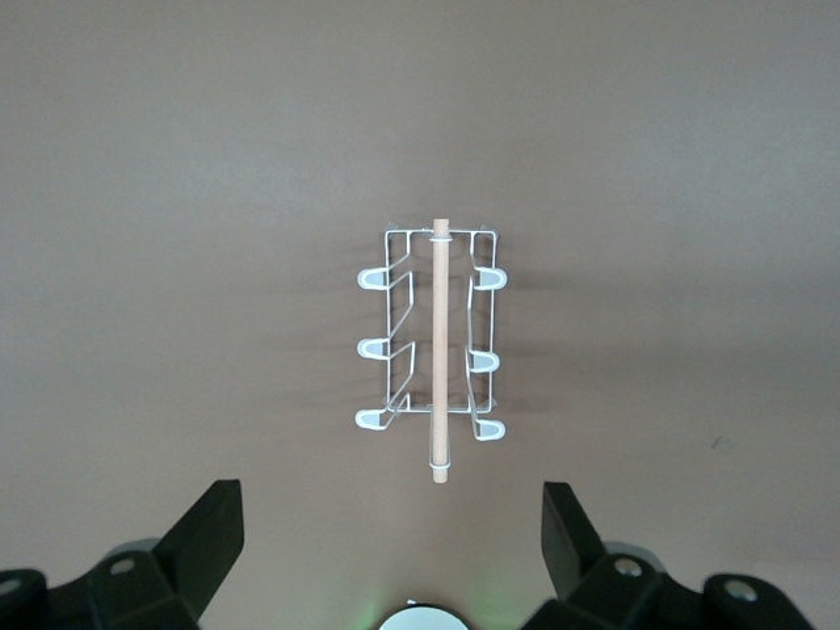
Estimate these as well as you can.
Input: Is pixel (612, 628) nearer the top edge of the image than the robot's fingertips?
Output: No.
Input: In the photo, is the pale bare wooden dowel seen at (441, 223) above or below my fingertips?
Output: In the photo, the pale bare wooden dowel seen at (441, 223) is above the fingertips.
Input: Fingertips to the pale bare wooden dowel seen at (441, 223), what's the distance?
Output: 316 mm from the fingertips.
